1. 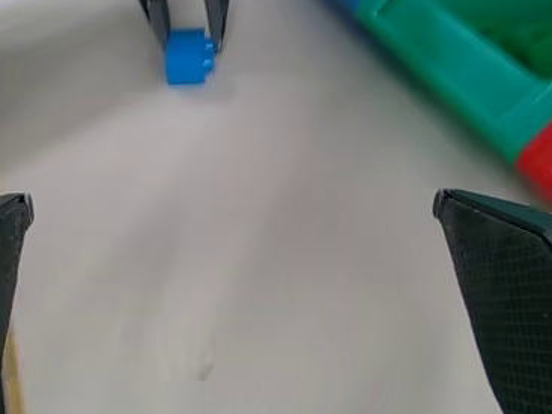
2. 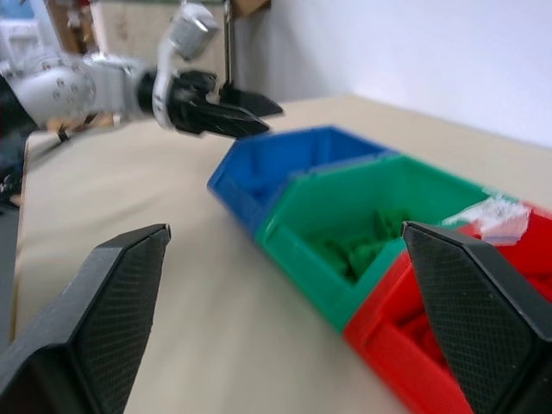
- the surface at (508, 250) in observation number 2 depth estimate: 257 mm
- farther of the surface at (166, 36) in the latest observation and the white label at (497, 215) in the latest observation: The surface at (166, 36) in the latest observation
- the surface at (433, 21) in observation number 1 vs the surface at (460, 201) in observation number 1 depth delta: 163 mm
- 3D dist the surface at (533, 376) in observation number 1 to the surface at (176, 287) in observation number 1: 143 mm
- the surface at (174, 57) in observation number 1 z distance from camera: 285 mm
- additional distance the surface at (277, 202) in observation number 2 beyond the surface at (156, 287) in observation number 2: 201 mm
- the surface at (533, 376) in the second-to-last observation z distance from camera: 81 mm
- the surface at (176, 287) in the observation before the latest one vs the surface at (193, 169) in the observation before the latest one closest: The surface at (176, 287) in the observation before the latest one
